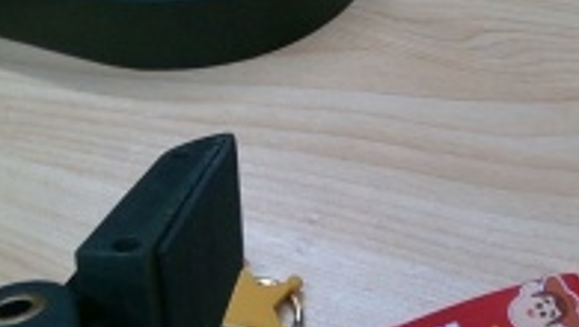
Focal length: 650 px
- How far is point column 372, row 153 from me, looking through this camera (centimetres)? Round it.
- 20 cm
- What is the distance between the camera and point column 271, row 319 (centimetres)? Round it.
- 16 cm
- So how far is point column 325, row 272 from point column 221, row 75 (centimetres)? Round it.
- 9 cm
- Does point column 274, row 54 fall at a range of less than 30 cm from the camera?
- Yes
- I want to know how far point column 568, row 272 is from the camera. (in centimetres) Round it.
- 17 cm
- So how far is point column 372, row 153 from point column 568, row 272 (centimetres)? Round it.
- 7 cm
